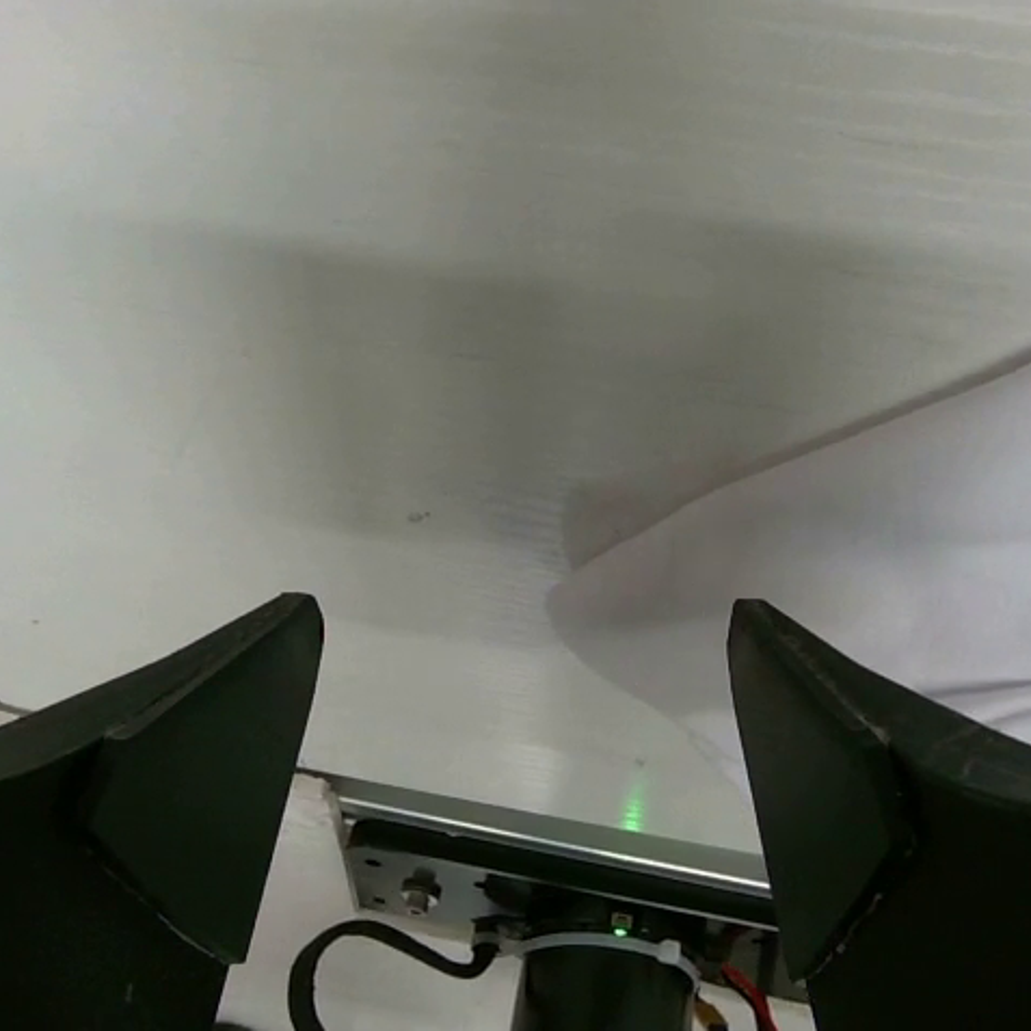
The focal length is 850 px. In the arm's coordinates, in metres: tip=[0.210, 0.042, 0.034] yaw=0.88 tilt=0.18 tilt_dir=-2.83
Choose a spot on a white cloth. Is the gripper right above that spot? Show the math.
White cloth: at (1029, 550)
Where the gripper would land: (546, 503)
Error right in the picture ≈ 0.091 m
Error up in the picture ≈ 0.003 m
Picture right, in the arm's axes = (cos(yaw), sin(yaw)) = (cos(0.88), sin(0.88)) = (0.637, 0.771)
Picture up, in the arm's axes = (-sin(yaw), cos(yaw)) = (-0.771, 0.637)
Move = error right × picture right + error up × picture up = 0.091 × (0.637, 0.771) + 0.003 × (-0.771, 0.637) = (0.056, 0.072) m
Goal = tip + move = (0.210, 0.042) + (0.056, 0.072) = (0.266, 0.114) m
Length of the move = √(0.056² + 0.072²) = 0.091 m
Lined up (within 0.02 m)? 0.091 ≥ 0.02, so no
